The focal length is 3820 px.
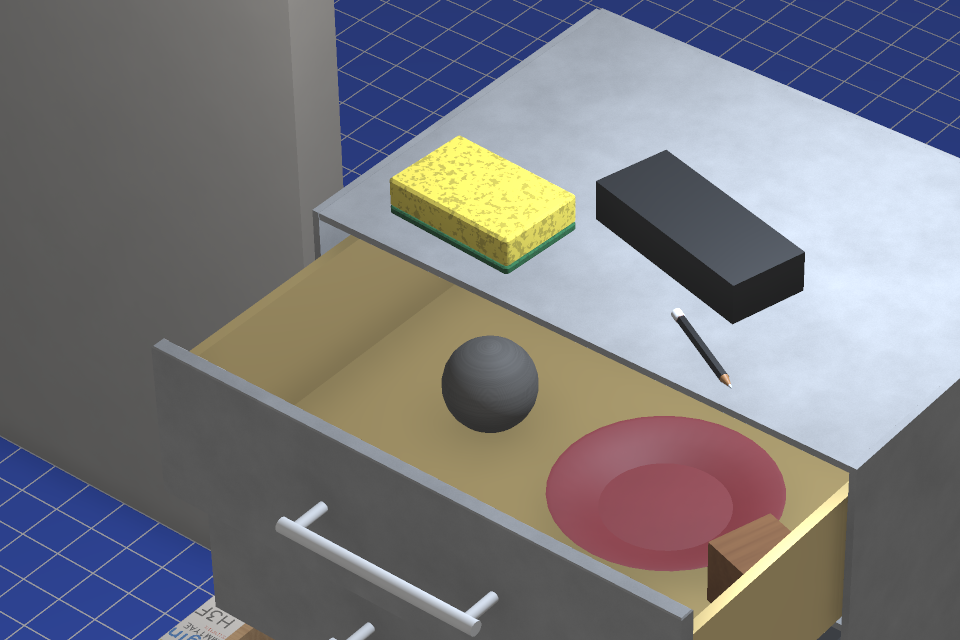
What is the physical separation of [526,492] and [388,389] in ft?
0.485

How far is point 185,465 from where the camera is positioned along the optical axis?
255.2cm

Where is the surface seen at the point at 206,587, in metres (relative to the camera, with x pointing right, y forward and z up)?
(-0.312, 4.360, -0.305)

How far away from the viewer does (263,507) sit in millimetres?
2517

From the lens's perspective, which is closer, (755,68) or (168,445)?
(168,445)

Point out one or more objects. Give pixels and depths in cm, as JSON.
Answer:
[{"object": "ball", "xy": [490, 384], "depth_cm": 258.0}, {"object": "plate", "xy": [661, 490], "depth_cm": 256.6}]

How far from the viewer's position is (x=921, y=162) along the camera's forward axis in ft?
8.671

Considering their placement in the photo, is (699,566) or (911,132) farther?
(911,132)

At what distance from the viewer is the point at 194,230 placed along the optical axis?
161.97 inches

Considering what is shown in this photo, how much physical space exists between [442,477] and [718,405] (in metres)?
0.238

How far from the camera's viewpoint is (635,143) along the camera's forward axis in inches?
105.02

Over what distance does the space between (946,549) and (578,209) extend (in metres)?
0.340

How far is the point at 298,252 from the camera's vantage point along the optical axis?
158.01 inches

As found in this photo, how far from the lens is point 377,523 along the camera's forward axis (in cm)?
244.2

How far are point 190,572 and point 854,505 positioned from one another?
2067 mm

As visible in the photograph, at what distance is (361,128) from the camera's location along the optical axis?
5080mm

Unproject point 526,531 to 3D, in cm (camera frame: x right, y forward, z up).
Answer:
(2.9, 235.4, -13.0)

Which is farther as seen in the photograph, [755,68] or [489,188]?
[755,68]
